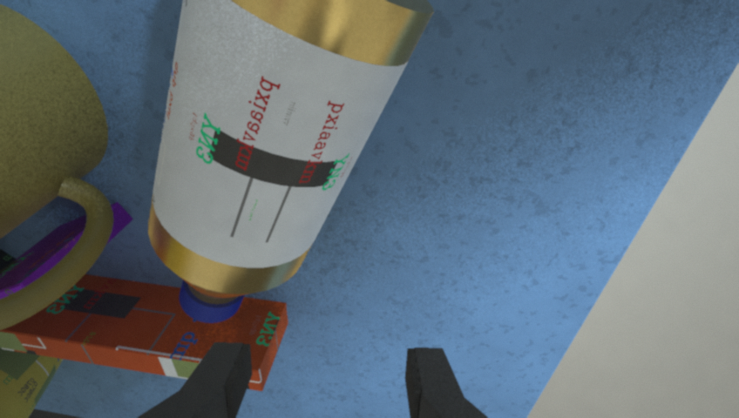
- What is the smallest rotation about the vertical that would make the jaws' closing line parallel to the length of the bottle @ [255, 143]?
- 67 degrees
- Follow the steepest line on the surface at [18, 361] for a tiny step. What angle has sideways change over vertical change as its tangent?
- 10 degrees
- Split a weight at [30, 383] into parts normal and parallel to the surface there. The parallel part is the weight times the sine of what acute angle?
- 80 degrees
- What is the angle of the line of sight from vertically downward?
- 36 degrees
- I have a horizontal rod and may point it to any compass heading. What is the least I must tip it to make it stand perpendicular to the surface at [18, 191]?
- 1 degree
